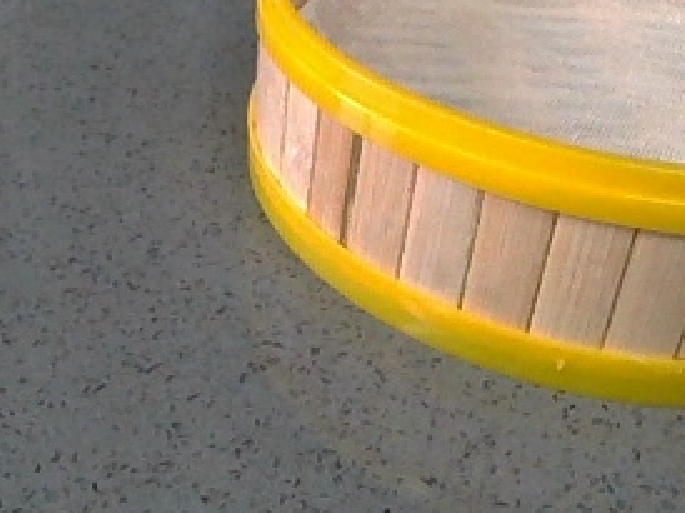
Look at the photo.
point (383, 36) depth (mm): 352
distance from camera to point (286, 166) (mm): 288
point (461, 183) range from camera (mm): 240
